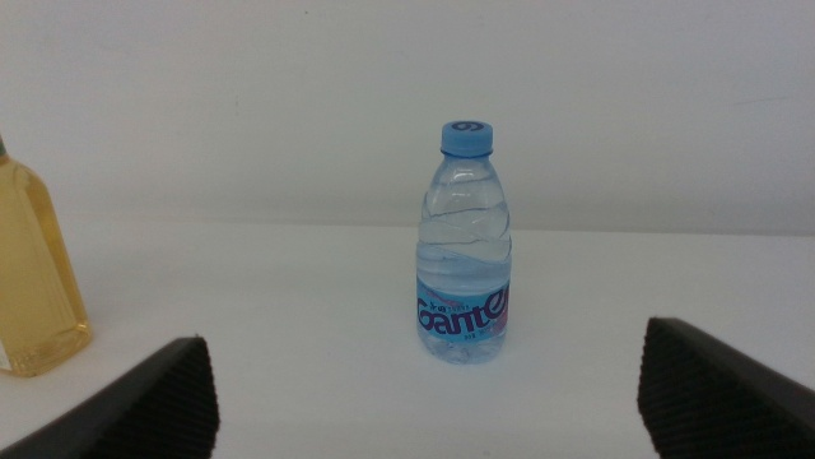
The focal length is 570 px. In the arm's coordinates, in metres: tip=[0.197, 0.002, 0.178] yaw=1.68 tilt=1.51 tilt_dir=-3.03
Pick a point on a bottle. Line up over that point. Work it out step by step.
Bottle: pixel (465, 242)
Going straight down, the gripper lands: below the picture
Error right in the picture ≈ 0.030 m
Error up in the picture ≈ 0.220 m
Picture right, in the arm's axes = (cos(yaw), sin(yaw)) = (cos(1.68), sin(1.68)) = (-0.109, 0.994)
Picture up, in the arm's axes = (-sin(yaw), cos(yaw)) = (-0.994, -0.109)
Move = error right · picture right + error up · picture up = 0.030 · (-0.109, 0.994) + 0.220 · (-0.994, -0.109) = (-0.222, 0.006) m
Goal = tip + move = (0.197, 0.002) + (-0.222, 0.006) = (-0.025, 0.008) m
Length of the move = √((-0.222)² + 0.006²) = 0.222 m
Lined up before moving (within 0.02 m)? 0.222 ≥ 0.02, so no
